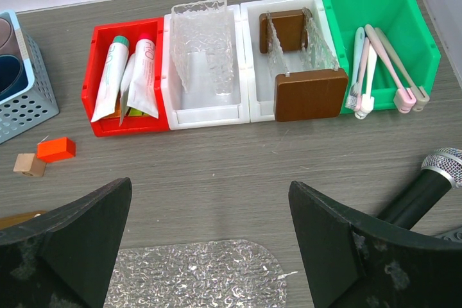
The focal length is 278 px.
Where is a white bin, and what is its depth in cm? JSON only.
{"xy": [206, 118], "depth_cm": 40.7}
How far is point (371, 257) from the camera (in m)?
0.073
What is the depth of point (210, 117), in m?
0.405
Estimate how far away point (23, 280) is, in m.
0.067
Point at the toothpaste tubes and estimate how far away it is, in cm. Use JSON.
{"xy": [144, 77], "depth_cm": 40.7}
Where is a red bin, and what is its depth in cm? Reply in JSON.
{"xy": [97, 77], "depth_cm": 42.8}
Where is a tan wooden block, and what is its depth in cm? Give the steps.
Position in the image: (29, 164)
Endpoints: (27, 175), (33, 153)
Apparent size = sqrt((33 - 27)^2 + (175 - 153)^2) = 23 px
Actual size ≈ 3.6 cm
Distance from the camera = focal length * actual size / apparent size = 278 * 3.6 / 23 = 43.5 cm
